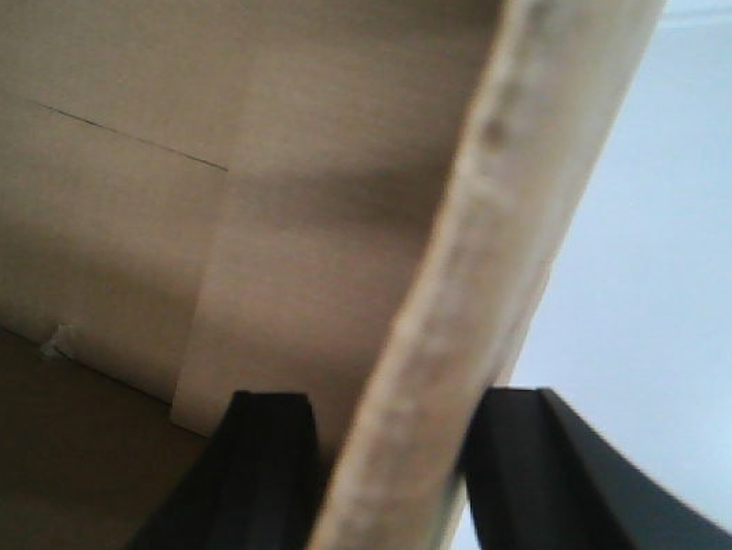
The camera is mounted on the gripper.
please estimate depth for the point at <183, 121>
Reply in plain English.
It's 31.6 cm away.

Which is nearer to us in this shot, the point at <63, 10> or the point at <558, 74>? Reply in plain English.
Closer: the point at <558, 74>

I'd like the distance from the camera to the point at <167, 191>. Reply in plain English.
Approximately 32.4 cm.

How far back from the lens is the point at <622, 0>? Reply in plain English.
Maybe 8.5 cm.

